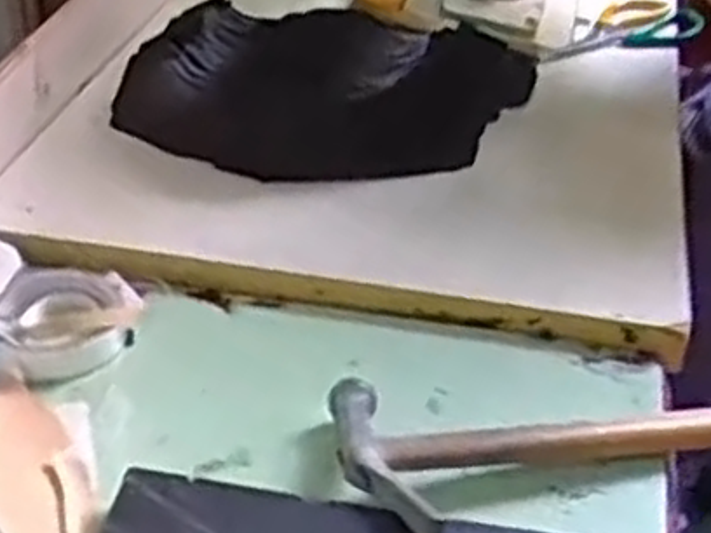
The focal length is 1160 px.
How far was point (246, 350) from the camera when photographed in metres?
0.794

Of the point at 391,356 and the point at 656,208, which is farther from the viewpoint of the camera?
the point at 656,208

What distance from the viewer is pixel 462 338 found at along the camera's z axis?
804mm

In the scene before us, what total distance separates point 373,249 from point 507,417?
0.853ft

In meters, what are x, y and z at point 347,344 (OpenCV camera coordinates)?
(-0.005, 0.053, 0.796)

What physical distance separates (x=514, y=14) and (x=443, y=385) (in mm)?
577

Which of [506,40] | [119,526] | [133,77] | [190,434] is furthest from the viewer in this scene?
[506,40]

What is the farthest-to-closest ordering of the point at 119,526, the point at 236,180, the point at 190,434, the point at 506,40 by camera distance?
the point at 506,40 > the point at 236,180 > the point at 190,434 > the point at 119,526

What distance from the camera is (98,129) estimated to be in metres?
0.978

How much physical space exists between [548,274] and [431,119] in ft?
0.549

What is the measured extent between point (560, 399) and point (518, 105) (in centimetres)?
38.3

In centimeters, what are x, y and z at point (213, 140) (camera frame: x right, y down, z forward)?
(-11.9, -10.6, 97.4)

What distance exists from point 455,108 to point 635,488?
1.409 ft

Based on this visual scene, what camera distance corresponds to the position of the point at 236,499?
637 mm

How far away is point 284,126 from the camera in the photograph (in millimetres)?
956

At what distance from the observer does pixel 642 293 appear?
102.0 centimetres

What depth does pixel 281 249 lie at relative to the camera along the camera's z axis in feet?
3.132

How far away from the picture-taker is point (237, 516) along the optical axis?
0.626 meters

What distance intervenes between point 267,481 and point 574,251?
0.411m

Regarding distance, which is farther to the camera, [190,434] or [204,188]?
[204,188]

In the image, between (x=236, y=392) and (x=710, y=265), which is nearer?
(x=236, y=392)

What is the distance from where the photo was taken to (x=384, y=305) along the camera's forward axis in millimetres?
826

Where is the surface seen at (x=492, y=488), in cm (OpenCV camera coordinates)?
(7.9, 12.9, 67.9)
